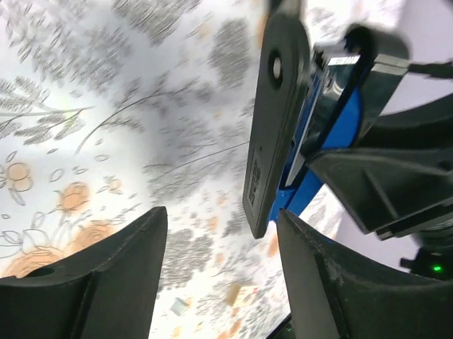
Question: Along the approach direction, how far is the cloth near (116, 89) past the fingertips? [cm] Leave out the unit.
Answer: 9.0

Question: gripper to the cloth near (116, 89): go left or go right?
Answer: left

